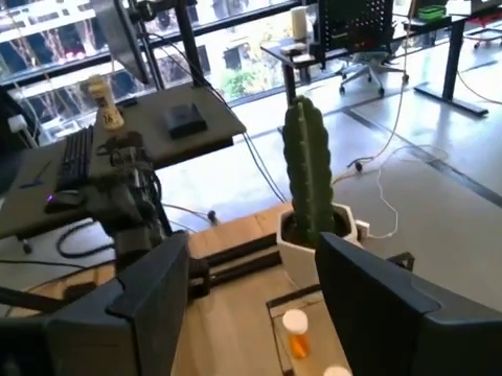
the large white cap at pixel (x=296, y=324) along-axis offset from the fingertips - 194mm.
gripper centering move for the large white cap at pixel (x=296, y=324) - Right by 65mm, then down by 209mm.
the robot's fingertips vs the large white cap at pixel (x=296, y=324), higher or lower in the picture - Higher.
